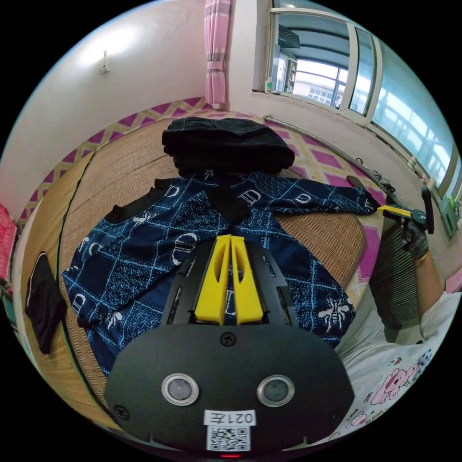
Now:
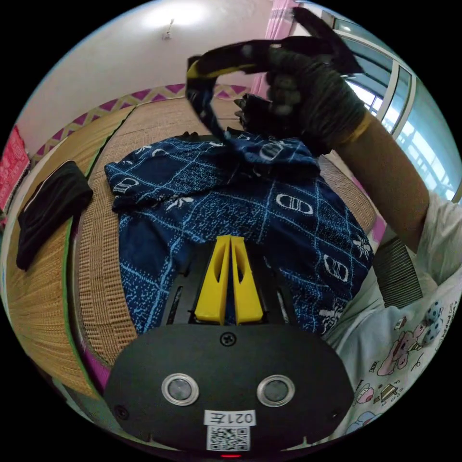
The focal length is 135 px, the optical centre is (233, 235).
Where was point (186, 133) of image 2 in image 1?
[115, 207]
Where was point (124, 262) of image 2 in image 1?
[101, 366]
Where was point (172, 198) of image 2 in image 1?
[108, 315]
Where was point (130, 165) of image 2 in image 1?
[77, 269]
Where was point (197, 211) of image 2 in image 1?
[125, 331]
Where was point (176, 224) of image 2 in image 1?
[116, 344]
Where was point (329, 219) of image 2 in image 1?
hidden
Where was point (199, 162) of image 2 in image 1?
[122, 260]
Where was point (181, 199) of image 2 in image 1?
[114, 315]
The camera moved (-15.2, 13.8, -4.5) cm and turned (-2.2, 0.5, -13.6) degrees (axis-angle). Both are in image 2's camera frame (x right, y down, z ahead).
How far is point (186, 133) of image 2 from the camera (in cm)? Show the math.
In image 1: (115, 207)
Lens distortion: too large to triangulate
Depth by eye ~ 31.0 cm
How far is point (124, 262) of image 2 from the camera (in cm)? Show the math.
In image 1: (101, 366)
Lens distortion: too large to triangulate
Depth by eye ~ 14.2 cm
